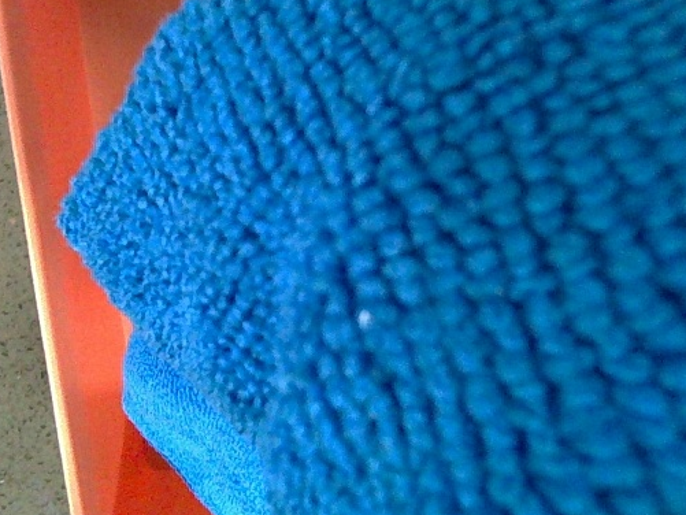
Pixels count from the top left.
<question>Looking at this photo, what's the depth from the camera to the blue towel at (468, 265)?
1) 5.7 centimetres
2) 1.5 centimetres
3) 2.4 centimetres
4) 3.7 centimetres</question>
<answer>1</answer>
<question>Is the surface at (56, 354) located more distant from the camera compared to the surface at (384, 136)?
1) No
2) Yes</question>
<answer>2</answer>
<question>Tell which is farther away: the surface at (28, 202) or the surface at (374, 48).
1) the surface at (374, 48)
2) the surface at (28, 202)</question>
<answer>2</answer>
